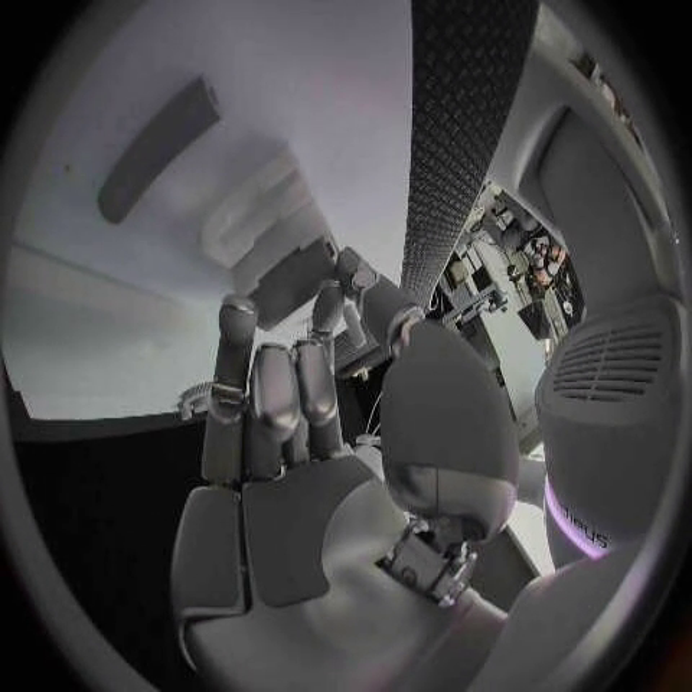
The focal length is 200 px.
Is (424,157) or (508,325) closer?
(424,157)

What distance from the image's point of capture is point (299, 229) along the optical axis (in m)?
0.108

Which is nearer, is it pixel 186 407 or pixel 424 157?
pixel 424 157

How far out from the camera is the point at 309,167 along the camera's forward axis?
8.0cm

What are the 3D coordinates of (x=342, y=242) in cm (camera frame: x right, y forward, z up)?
(0.1, 14.0, 6.2)

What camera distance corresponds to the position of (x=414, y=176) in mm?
114

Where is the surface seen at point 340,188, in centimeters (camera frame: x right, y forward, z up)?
(0.0, 9.8, 7.2)

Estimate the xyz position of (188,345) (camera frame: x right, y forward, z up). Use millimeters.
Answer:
(-133, 138, 0)

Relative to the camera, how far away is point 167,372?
14.9cm

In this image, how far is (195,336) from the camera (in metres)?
0.136

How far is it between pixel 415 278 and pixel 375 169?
232 millimetres

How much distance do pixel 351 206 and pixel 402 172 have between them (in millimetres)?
41

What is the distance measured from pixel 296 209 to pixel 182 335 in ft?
0.387

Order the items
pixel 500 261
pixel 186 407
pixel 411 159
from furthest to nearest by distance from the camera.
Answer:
1. pixel 500 261
2. pixel 186 407
3. pixel 411 159

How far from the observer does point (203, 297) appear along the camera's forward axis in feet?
0.362

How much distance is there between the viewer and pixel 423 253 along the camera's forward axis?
0.232 metres

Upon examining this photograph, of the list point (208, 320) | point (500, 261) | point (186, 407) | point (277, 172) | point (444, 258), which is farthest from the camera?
point (500, 261)

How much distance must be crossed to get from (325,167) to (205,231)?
2.57 inches

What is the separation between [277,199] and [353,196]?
0.049 metres

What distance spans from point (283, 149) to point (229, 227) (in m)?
0.041

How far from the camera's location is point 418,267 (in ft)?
0.875

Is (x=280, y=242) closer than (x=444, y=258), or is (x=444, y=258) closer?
(x=280, y=242)

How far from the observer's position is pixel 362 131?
7.3 centimetres
